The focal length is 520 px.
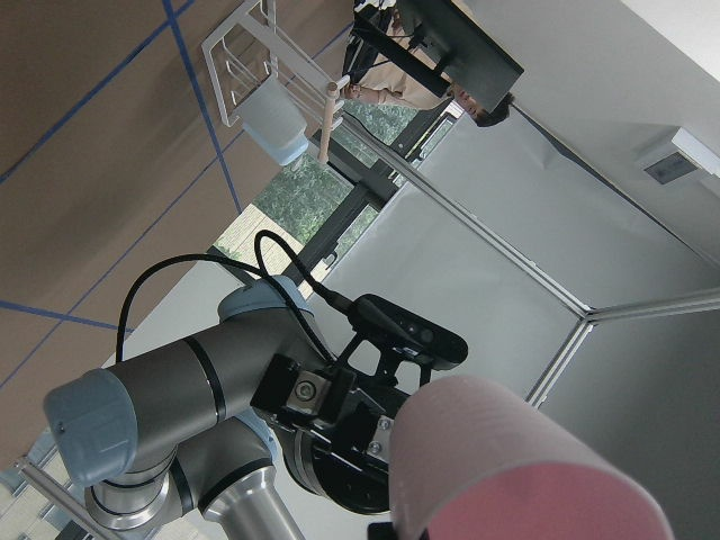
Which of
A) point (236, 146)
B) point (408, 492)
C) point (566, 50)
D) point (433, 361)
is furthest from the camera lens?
point (566, 50)

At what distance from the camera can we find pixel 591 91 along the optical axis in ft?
8.397

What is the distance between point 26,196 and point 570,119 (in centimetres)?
278.7

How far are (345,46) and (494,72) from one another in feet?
1.109

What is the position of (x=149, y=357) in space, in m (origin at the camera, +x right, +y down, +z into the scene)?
(-0.172, 0.068, 0.424)

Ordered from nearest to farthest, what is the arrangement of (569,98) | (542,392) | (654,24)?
(542,392), (654,24), (569,98)

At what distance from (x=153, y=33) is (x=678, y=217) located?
301.8 centimetres

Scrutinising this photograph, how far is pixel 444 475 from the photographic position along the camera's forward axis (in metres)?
0.141

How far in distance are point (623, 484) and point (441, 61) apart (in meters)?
1.192

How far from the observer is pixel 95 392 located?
391mm

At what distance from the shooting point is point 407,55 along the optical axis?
1.209 m

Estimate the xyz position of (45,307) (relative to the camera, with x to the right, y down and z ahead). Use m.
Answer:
(-0.488, 0.054, 0.810)

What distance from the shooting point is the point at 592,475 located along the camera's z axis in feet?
0.532

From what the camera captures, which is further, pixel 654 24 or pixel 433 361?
pixel 654 24

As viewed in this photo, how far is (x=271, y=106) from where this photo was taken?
0.689 meters

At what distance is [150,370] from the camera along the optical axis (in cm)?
41.3

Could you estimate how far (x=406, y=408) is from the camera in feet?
0.652

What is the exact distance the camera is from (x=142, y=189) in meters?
0.816

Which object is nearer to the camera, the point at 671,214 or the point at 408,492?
the point at 408,492

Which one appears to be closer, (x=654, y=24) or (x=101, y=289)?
(x=101, y=289)

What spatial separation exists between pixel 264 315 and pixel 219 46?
0.431 m

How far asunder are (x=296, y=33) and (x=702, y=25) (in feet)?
6.506

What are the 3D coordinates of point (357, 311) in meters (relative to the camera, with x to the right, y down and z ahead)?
(-0.002, 0.027, 0.367)
